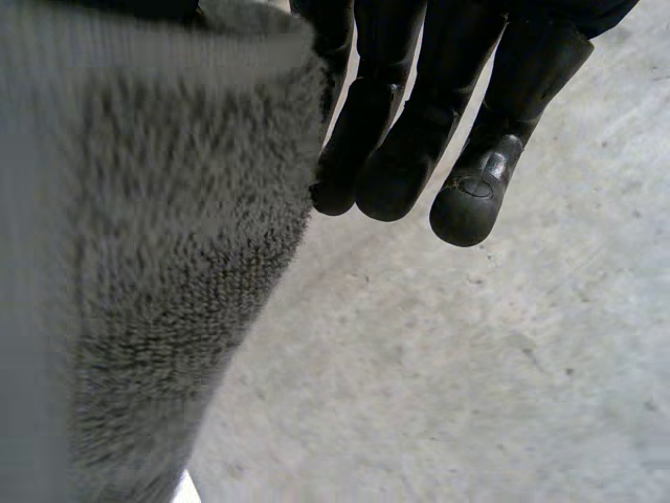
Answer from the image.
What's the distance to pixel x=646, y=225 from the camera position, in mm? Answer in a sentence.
The depth of pixel x=646, y=225 is 634 mm.

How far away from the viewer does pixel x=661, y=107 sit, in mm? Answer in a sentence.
The distance from the camera to pixel x=661, y=107 is 671 mm.

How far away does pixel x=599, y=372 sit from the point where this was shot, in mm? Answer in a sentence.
The camera is separated from pixel x=599, y=372 by 599 mm.

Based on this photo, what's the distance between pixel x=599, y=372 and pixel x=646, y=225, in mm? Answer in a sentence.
As the crow flies, pixel x=599, y=372 to pixel x=646, y=225 is 240 mm.

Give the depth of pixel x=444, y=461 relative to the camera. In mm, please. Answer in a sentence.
The camera sees pixel x=444, y=461 at a depth of 609 mm.

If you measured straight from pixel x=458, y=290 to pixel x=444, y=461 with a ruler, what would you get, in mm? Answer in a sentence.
The straight-line distance between pixel x=458, y=290 and pixel x=444, y=461 is 258 mm.

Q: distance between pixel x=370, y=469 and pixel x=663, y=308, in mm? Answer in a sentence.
Measured point to point, pixel x=370, y=469 and pixel x=663, y=308 are 498 mm apart.

